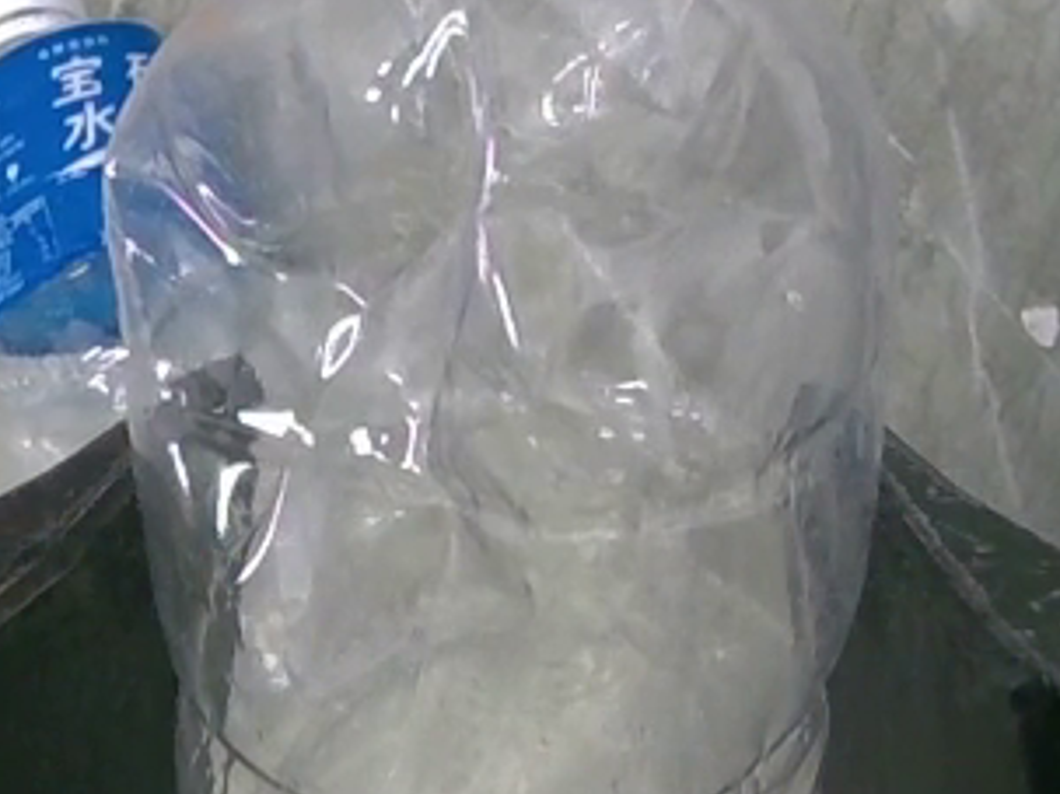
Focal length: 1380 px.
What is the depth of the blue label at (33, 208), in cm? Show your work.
Physical span ≈ 8.1 cm
Endpoints: (13, 350), (59, 31)
Apparent span = √((59 - 13)² + (350 - 31)²) = 322 px
Depth = focal length · physical span / apparent span = 1380 · 8.1 / 322 = 34.7 cm
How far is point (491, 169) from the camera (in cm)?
8.7
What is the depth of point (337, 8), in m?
0.091
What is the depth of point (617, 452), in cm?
8.6
